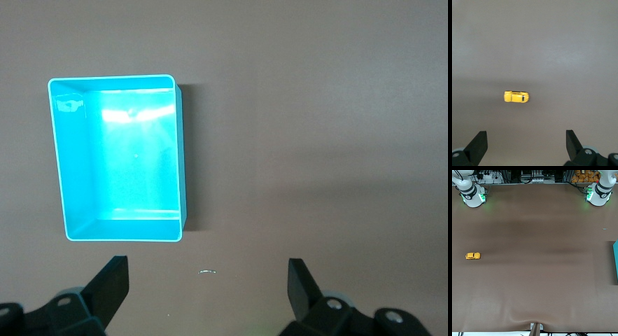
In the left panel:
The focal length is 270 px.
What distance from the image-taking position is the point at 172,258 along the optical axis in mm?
653

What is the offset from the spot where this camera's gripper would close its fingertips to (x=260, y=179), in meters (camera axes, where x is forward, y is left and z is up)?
(0.448, -0.088, 0.043)

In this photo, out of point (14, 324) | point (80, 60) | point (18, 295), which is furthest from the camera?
point (18, 295)

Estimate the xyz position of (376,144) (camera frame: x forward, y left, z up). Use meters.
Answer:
(0.589, -0.328, 0.059)

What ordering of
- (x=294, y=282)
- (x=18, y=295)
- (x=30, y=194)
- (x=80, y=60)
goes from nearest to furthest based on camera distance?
(x=294, y=282), (x=80, y=60), (x=30, y=194), (x=18, y=295)

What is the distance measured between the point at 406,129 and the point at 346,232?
0.26 m

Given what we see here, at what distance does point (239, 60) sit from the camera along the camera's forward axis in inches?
22.52

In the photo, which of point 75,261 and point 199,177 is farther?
point 75,261

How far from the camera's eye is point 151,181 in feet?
2.05

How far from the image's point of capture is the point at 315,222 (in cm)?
62.4

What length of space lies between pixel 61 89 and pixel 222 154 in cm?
34.7

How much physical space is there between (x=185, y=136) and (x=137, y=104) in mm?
128

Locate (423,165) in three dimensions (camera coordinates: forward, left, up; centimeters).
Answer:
(59.3, -43.6, 1.4)

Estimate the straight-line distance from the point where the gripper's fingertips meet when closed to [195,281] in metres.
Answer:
0.54

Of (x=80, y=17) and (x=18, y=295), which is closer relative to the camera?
(x=80, y=17)

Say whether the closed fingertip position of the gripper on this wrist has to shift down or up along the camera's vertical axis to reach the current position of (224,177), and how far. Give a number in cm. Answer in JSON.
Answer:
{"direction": "up", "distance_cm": 4.8}

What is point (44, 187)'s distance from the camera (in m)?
0.64

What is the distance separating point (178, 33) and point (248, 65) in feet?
0.53

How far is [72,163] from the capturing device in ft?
1.85

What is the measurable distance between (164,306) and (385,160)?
2.061ft

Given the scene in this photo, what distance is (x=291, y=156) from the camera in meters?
0.60

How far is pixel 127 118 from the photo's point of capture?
23.74 inches

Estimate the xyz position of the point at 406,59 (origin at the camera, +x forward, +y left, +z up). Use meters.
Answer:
(0.558, -0.376, 0.231)

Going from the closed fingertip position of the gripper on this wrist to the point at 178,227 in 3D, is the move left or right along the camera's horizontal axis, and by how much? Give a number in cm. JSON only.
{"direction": "left", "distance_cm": 9.4}

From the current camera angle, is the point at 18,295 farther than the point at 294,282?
Yes

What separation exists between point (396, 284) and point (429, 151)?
322 mm

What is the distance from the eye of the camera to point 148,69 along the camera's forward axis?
1.910ft
